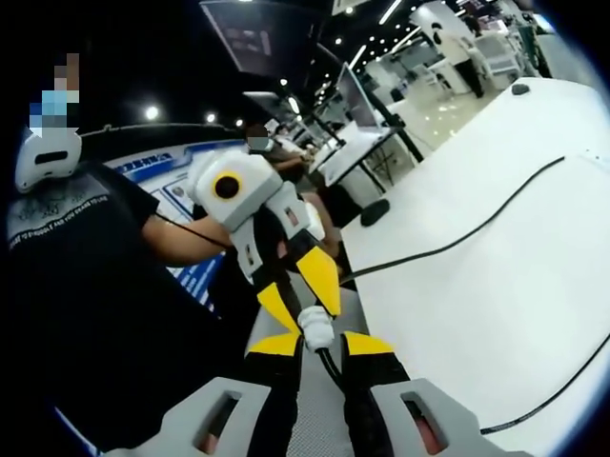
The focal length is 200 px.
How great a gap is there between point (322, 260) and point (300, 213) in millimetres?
49

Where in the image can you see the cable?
[331, 367]

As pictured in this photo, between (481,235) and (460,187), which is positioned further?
(460,187)

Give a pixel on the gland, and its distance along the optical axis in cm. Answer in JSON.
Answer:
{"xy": [316, 327], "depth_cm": 11.7}

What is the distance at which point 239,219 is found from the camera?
191 millimetres

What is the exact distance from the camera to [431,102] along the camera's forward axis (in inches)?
125.15

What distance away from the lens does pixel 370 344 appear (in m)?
0.087

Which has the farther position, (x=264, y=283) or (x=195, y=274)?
(x=195, y=274)

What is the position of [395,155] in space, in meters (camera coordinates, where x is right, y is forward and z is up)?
(0.975, 2.144, 0.969)

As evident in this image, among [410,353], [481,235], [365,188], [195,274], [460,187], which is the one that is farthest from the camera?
[365,188]

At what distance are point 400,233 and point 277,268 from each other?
0.342 meters

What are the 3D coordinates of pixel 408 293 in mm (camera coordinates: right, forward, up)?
(159, 303, -97)

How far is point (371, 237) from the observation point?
50.3 centimetres

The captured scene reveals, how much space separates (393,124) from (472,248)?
535mm

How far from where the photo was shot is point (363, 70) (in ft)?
12.335

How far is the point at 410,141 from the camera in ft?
2.122

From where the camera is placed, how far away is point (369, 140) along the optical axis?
60.0 centimetres

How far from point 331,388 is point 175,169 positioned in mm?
2306

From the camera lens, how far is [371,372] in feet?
0.210
